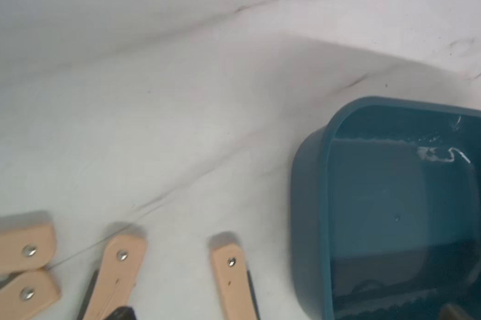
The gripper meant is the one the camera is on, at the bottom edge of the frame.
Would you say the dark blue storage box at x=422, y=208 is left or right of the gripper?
From what I can see, right.
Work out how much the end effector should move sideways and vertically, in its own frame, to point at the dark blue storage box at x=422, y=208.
Move the gripper 13.9 cm to the right and 10.2 cm down.
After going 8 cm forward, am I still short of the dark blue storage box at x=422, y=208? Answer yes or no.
Yes.
